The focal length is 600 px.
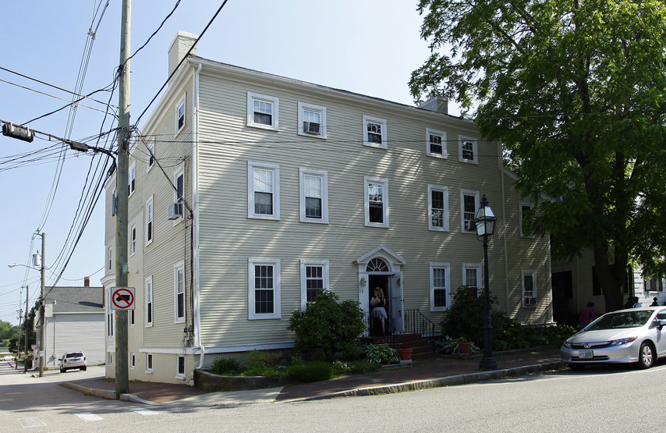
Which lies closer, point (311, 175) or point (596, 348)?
point (596, 348)

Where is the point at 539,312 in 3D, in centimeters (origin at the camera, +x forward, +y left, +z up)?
(2601, -891, -414)

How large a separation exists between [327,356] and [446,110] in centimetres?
1263

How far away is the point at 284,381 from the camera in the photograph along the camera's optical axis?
1535cm

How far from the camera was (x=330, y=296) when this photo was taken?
18502 mm

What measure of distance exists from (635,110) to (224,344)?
46.2 ft

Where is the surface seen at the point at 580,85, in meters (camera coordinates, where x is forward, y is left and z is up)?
(20.71, -8.54, 4.53)

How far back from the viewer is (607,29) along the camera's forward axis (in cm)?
1828

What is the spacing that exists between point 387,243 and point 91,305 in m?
44.7

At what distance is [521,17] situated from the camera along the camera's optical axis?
21321 mm

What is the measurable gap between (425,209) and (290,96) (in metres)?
6.92

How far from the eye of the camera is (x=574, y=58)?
19.1 metres

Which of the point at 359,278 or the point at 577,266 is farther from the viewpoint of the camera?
the point at 577,266

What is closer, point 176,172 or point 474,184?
point 176,172

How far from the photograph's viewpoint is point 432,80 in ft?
85.4

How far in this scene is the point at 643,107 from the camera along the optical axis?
58.7 ft

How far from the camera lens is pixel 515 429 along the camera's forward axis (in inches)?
293

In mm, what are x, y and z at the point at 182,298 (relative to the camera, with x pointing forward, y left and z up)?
(18907, 4759, -2592)

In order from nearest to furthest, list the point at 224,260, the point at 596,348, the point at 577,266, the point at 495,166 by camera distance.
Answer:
the point at 596,348
the point at 224,260
the point at 495,166
the point at 577,266

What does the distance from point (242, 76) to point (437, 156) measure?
28.6 feet

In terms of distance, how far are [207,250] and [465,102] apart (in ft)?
45.0

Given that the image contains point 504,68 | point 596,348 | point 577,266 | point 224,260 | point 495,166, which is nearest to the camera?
point 596,348

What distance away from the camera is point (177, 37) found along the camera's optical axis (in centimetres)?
2059
